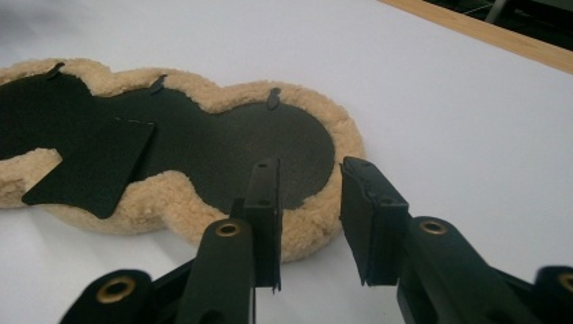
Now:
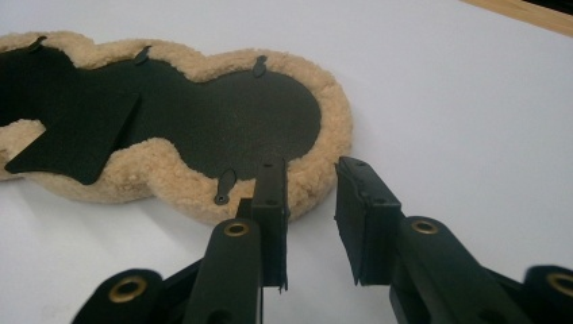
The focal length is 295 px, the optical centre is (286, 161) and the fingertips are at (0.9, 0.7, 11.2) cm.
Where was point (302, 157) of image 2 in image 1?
[316, 194]
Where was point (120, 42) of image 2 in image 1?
[137, 71]
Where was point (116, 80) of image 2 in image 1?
[132, 109]
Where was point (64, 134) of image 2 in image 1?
[80, 164]
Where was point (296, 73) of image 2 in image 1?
[310, 107]
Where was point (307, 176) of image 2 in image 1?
[322, 214]
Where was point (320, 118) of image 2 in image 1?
[334, 154]
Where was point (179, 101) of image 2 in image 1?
[194, 134]
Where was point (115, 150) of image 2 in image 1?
[130, 183]
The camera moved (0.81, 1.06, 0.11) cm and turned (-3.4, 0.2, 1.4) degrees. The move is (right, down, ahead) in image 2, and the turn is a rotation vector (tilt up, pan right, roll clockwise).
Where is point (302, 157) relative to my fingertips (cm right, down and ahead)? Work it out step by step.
Same point in image 1: (316, 194)
Lens distortion: small
With the camera's turn undone = (316, 194) rotated by (3.4, -0.2, -1.4) degrees = (315, 176)
Disparity in y = 176 - 157 = 19 px
Pixels from centre = 176 - 161 = 15 px
Depth = (focal length * move down - pixels from centre * move ahead) / disparity = (295 * 1.06 - 15 * 0.11) / 19 = (312.7 - 1.65) / 19 = 311.05 / 19 = 16.4 cm
Right of the camera = (x - centre x) * depth / focal length = (302 - 286) * 16.4 / 295 = 0.9 cm
Down from the camera = (y - centre y) * depth / focal length = (157 - 161) * 16.4 / 295 = -0.2 cm
From the fingertips = (right, down, depth) - fingertips = (0.9, -0.2, 16.4) - (0.9, 0.7, 11.2) = (0.0, -0.9, 5.2) cm
Is that point where the fingertips would close? no
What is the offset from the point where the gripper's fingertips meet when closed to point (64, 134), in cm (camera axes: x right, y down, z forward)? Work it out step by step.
Same point in image 1: (80, 164)
Lens distortion: small
With the camera's turn undone = (80, 164) rotated by (3.4, -0.2, -1.4) degrees = (78, 152)
Disparity in y = 152 - 134 = 18 px
Pixels from centre = 152 - 161 = -9 px
Depth = (focal length * move down - pixels from centre * move ahead) / disparity = (295 * 1.06 - (-9) * 0.11) / 18 = (312.7 - (-0.99)) / 18 = 313.69 / 18 = 17.4 cm
Right of the camera = (x - centre x) * depth / focal length = (64 - 286) * 17.4 / 295 = -13.1 cm
Down from the camera = (y - centre y) * depth / focal length = (134 - 161) * 17.4 / 295 = -1.6 cm
From the fingertips = (right, down, depth) - fingertips = (-13.1, -1.6, 17.4) - (0.9, 0.7, 11.2) = (-14.0, -2.3, 6.2) cm
Is that point where the fingertips would close? no
